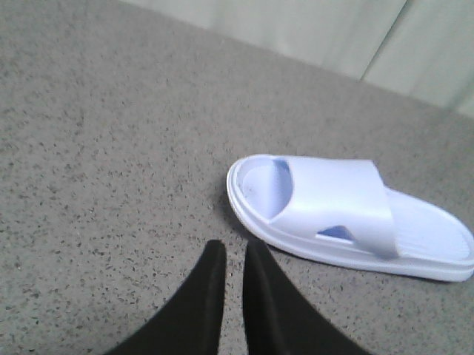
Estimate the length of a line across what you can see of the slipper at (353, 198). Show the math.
Physical size ~ 9.1 cm
Edge pixels: (344, 266), (359, 160)
Size in the image = sqrt((359 - 344)**2 + (266 - 160)**2) = 107 px
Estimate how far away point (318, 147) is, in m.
0.413
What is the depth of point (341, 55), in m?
0.573
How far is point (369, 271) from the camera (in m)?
0.306
